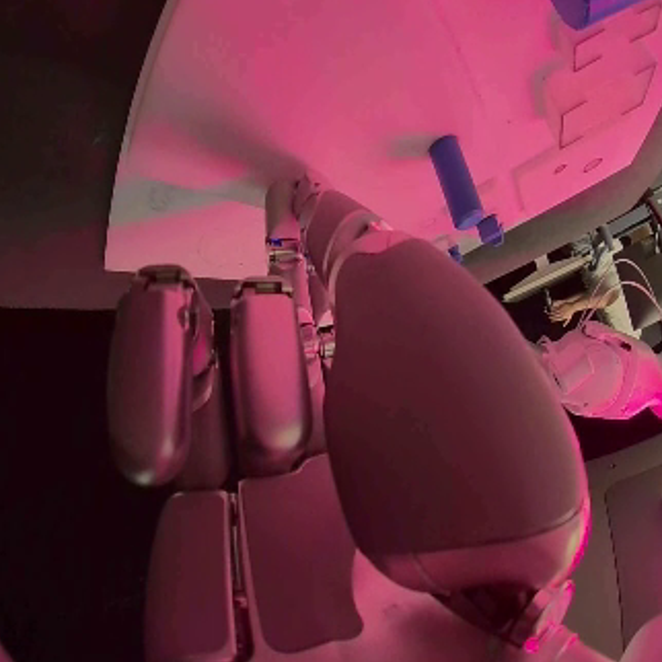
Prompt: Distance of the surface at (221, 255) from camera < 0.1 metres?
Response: no

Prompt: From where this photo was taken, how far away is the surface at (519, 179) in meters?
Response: 0.180 metres

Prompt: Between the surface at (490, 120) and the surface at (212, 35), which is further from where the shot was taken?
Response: the surface at (490, 120)

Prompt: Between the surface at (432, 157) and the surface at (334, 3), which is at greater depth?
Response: the surface at (432, 157)

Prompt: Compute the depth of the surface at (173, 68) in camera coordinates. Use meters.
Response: 0.069 metres

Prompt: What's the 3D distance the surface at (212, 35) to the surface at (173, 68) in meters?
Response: 0.017 metres

